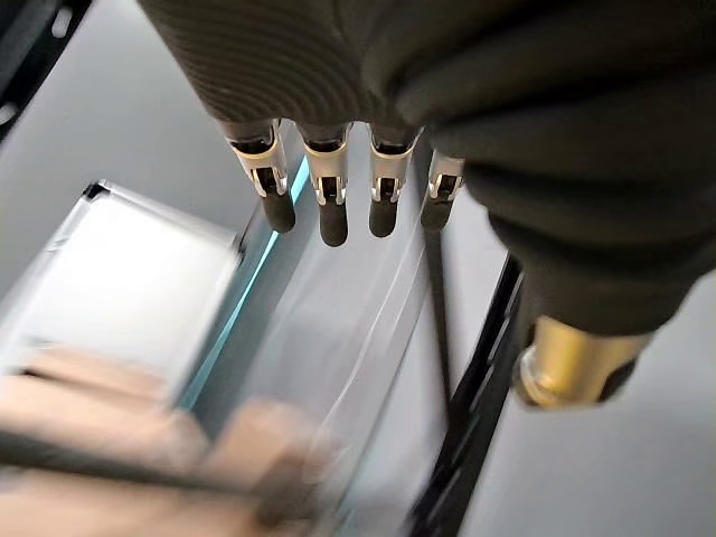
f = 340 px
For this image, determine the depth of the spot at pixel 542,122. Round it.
The spot at pixel 542,122 lies at roughly 2 inches from the camera.
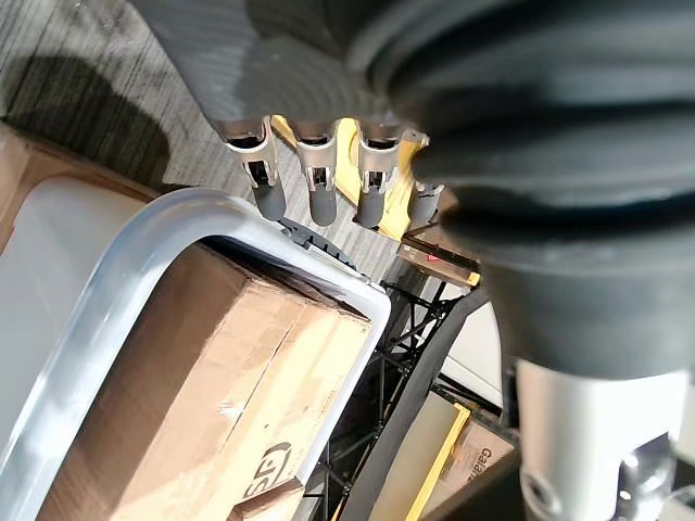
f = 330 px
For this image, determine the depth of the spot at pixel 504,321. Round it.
The spot at pixel 504,321 lies at roughly 3 inches from the camera.
